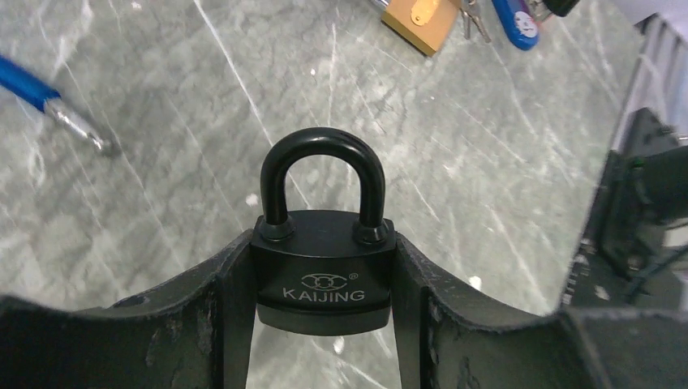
For a two-finger grasp, how wide is the black padlock at (321, 250)?

around 0.052 m

What distance separates the black padlock at (321, 250) from the camera?

around 0.121 m

